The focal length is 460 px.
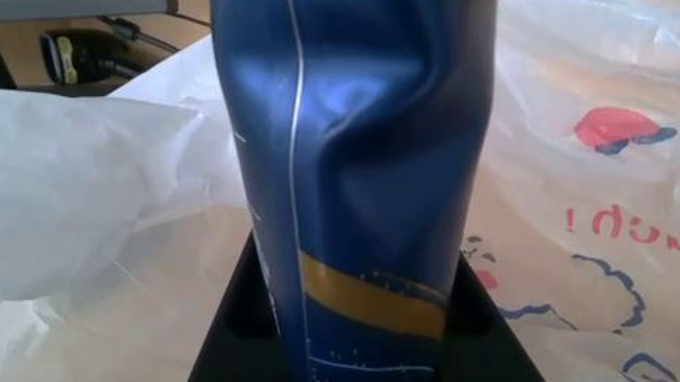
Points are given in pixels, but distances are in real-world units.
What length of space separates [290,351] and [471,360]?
30mm

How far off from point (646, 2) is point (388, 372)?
0.157 metres

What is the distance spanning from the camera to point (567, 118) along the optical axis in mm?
173

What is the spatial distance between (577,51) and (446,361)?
0.418ft

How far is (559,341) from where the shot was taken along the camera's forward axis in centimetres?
17.7

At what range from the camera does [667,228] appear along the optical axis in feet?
0.568

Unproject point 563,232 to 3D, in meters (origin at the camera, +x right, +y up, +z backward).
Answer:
(0.092, -0.018, -0.199)

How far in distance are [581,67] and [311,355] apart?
14.4 centimetres

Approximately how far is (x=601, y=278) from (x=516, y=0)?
11.2 centimetres

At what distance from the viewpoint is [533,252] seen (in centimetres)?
20.7

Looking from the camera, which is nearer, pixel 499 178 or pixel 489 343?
pixel 489 343

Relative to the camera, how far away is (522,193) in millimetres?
192

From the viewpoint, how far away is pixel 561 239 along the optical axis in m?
0.200

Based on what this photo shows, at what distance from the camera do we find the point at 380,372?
6.5 centimetres

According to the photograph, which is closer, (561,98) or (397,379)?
(397,379)

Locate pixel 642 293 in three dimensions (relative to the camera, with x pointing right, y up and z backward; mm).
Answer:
(113, -39, -181)

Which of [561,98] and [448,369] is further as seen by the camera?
[561,98]

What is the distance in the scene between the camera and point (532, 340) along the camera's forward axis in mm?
178

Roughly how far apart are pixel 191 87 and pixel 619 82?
141 millimetres

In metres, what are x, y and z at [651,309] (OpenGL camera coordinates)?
(0.114, -0.044, -0.177)

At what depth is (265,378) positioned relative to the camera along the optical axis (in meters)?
0.069
